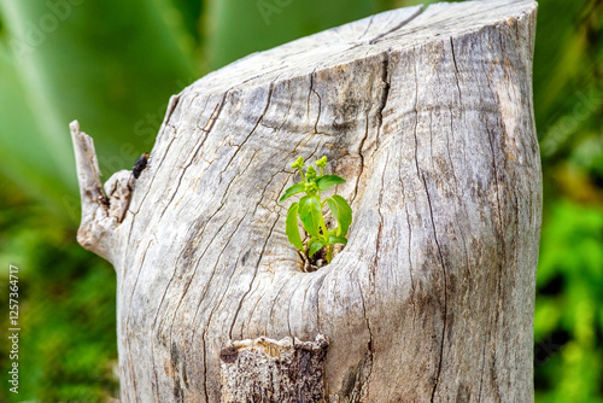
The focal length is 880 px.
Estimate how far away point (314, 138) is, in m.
0.651
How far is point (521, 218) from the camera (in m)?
0.615
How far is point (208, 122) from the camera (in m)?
0.663
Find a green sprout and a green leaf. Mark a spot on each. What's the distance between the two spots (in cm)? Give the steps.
Green sprout: pixel (315, 210), depth: about 59.9 cm
Green leaf: pixel (293, 227), depth: about 61.0 cm
Offset across the image: about 1.9 cm
Depth offset = 61.0 - 59.9 = 1.1 cm
Straight-line distance = sqrt(offset across the image^2 + depth offset^2) = sqrt(1.9^2 + 1.1^2) = 2.2 cm
